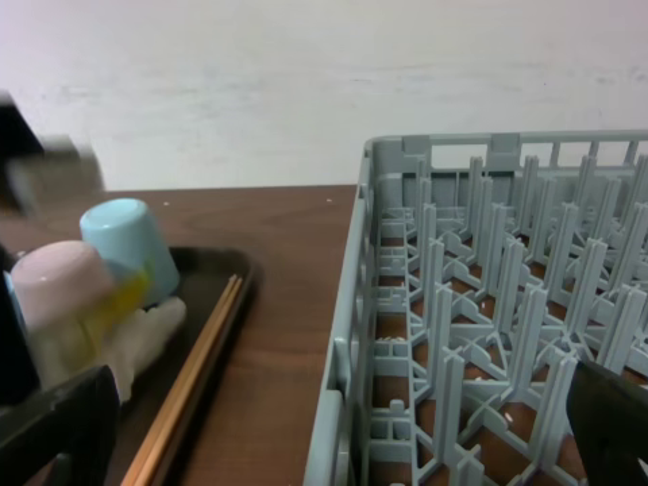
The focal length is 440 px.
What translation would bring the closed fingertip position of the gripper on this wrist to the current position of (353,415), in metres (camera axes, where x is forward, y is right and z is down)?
(0.112, 0.009, 0.047)

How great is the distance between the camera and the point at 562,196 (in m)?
0.44

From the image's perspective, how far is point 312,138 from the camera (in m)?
0.59

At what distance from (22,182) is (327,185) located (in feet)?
1.47

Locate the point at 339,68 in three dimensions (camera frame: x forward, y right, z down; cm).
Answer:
(54.3, 2.0, -21.8)

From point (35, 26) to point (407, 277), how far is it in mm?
565

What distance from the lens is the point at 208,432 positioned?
0.936 feet

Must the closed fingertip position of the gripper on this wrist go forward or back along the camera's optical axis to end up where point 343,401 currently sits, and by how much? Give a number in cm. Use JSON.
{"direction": "forward", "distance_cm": 8.8}

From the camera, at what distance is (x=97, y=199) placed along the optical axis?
64.3 cm

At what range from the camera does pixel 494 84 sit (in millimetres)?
527

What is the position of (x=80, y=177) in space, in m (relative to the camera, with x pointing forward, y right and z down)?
(0.221, -0.120, -0.032)

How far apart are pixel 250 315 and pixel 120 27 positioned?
0.42 m

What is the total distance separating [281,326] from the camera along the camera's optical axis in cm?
36.9

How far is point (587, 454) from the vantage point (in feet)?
0.27

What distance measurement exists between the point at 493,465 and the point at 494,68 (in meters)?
0.45

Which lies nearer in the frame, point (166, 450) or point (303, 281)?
point (166, 450)

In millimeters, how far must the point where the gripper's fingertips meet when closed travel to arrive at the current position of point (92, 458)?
50

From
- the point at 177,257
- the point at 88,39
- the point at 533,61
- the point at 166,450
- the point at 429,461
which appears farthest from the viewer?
the point at 88,39

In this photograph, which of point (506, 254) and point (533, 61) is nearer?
point (506, 254)

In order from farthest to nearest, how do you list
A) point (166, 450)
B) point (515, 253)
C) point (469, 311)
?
point (469, 311)
point (515, 253)
point (166, 450)

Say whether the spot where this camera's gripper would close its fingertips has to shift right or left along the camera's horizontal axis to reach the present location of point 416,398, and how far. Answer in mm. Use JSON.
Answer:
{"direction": "right", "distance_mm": 54}

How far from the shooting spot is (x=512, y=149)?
1.491ft

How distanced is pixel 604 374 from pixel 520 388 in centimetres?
20.8

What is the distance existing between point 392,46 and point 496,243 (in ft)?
0.98

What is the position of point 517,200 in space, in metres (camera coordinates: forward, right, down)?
(0.466, 0.212, -0.046)

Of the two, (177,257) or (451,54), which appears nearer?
(177,257)

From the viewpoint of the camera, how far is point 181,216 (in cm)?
57.1
